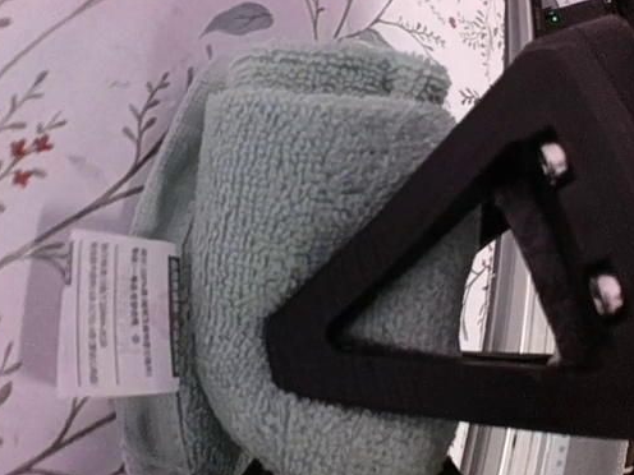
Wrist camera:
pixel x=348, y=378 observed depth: 73 millimeters.
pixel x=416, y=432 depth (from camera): 74 millimeters.
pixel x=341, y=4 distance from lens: 146 millimeters.
